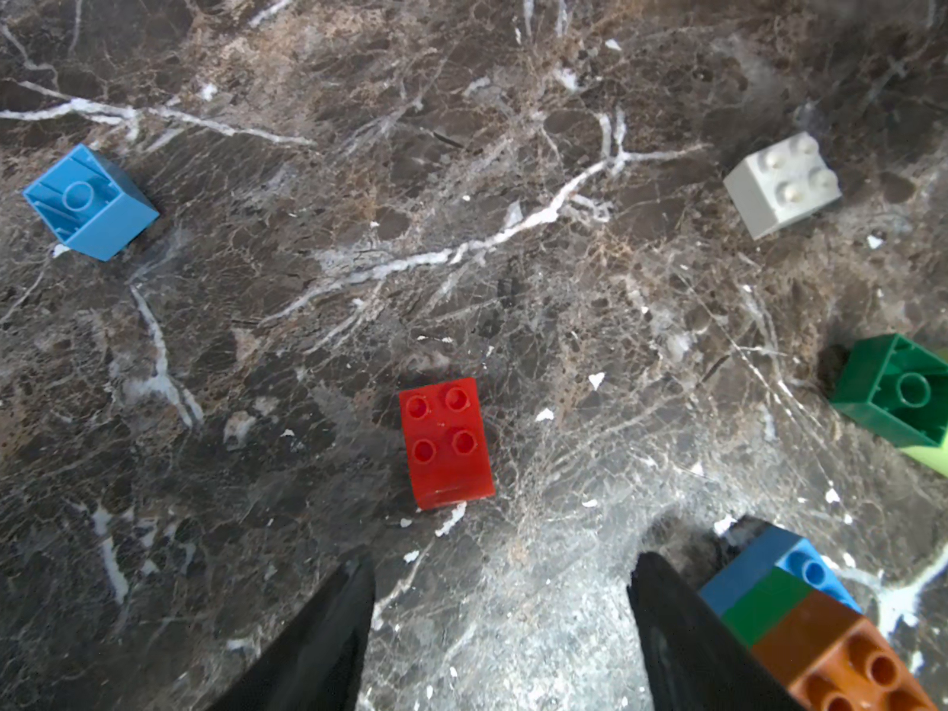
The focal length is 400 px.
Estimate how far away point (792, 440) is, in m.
0.178
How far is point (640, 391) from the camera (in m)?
0.181
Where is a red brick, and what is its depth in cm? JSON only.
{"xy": [446, 440], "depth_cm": 15.9}
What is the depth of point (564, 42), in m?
0.208
